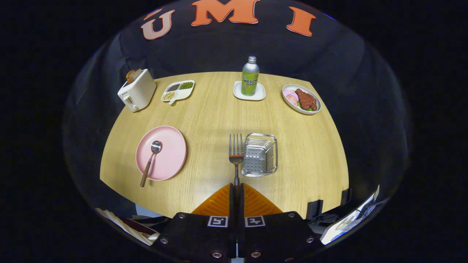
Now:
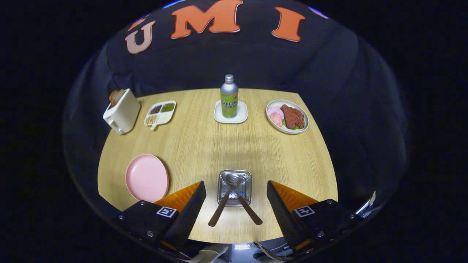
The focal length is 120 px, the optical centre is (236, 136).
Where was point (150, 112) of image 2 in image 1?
[168, 90]
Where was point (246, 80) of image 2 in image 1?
[262, 66]
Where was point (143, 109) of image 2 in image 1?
[160, 88]
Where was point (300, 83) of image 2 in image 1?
[311, 73]
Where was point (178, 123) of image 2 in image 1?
[197, 99]
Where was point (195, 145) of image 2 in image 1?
[215, 118]
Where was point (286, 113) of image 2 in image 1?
[301, 96]
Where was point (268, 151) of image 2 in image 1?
[285, 126]
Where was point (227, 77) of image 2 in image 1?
[250, 58]
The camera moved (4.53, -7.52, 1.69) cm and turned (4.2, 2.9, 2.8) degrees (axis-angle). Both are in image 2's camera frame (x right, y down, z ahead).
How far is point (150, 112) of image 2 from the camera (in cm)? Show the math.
In image 1: (168, 90)
Lens distortion: too large to triangulate
Estimated depth: about 46.7 cm
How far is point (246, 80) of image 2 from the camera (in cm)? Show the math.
In image 1: (262, 66)
Lens distortion: too large to triangulate
Estimated depth: about 62.7 cm
